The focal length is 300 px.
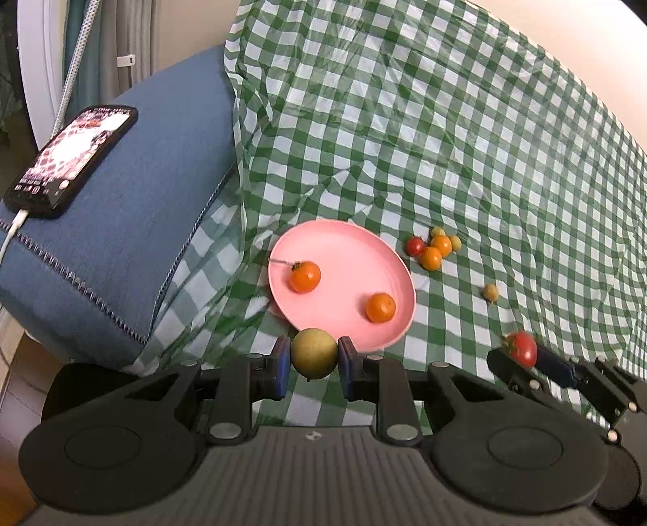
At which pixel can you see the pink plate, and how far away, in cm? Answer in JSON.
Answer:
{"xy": [348, 259], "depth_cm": 42.1}

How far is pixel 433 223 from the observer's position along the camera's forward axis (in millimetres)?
529

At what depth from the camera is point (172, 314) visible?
26.8cm

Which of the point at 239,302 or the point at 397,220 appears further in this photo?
the point at 397,220

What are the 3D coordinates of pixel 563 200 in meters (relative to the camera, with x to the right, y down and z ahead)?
(0.638, -0.179, 0.561)

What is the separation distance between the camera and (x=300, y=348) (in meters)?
0.13

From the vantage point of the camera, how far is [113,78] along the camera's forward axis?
511 mm

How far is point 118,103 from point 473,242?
0.63 m

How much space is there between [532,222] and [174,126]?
735 mm

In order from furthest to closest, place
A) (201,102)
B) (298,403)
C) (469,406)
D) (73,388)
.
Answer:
(201,102) > (298,403) > (73,388) > (469,406)

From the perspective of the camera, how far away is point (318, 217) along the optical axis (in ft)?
1.52

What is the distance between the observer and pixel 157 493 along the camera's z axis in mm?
36

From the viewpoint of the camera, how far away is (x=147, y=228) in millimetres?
237

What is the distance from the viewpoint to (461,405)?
67 mm

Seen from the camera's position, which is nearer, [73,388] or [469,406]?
[469,406]

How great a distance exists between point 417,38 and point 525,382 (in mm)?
655

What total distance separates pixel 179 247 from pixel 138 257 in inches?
3.39

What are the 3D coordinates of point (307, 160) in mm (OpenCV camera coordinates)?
(-13, -199, 520)
